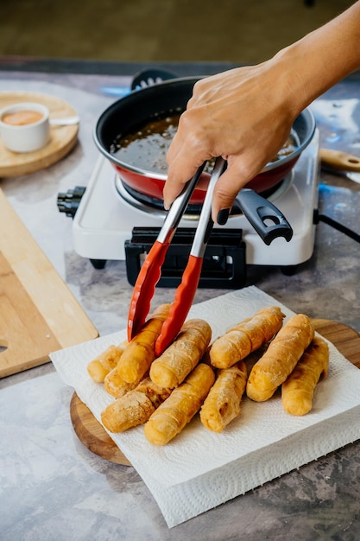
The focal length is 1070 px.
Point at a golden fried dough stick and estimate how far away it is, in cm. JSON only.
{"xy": [280, 358], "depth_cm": 91.7}
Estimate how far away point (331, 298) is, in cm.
108.2
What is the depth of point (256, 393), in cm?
91.4
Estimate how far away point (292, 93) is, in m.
0.94
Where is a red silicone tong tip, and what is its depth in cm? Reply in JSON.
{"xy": [180, 304], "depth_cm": 93.9}
